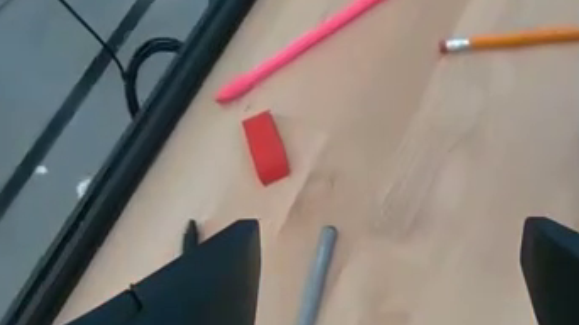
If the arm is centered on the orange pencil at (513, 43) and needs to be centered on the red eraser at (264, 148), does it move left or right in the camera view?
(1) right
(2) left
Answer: (2) left
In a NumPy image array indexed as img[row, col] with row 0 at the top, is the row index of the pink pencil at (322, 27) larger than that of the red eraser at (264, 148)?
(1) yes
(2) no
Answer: (2) no
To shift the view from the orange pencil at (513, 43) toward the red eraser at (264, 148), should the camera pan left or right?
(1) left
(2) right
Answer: (1) left
